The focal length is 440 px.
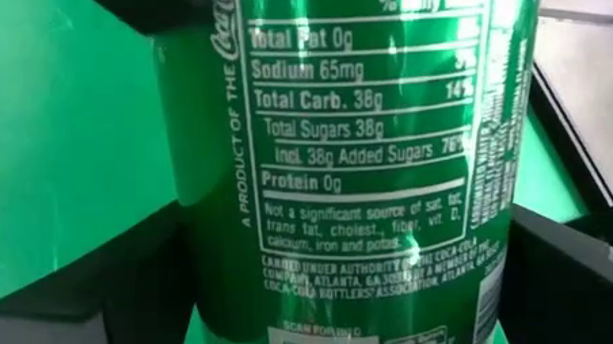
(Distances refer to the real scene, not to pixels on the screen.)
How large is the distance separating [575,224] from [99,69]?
0.278m

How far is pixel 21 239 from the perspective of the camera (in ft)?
0.723

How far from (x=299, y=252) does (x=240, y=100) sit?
0.94 inches

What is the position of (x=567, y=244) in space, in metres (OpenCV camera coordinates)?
(0.046, 0.013, 0.077)

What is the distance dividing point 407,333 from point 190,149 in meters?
0.045

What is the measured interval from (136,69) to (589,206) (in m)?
0.396

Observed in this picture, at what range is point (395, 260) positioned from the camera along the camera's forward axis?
0.066 meters

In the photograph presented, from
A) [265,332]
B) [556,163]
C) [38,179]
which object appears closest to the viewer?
[265,332]

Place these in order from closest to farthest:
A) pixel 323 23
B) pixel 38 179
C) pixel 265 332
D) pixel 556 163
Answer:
pixel 323 23 < pixel 265 332 < pixel 38 179 < pixel 556 163

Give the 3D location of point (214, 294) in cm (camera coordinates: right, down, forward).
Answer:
(-1.6, 2.2, 8.0)

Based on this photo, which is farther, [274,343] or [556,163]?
[556,163]

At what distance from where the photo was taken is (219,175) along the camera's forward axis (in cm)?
6.7

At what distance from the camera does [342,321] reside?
2.74 inches

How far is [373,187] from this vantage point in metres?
0.062

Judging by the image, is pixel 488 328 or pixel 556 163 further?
pixel 556 163

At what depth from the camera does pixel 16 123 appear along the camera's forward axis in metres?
0.240

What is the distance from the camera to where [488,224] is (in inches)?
2.86

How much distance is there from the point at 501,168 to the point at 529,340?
0.038 meters

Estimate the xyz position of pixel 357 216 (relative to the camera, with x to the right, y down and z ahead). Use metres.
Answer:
(0.007, 0.006, 0.063)

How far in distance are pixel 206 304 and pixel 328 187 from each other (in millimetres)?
38

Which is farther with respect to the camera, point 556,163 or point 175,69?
point 556,163

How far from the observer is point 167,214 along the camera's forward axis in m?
0.091

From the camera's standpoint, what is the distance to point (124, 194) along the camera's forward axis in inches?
9.77
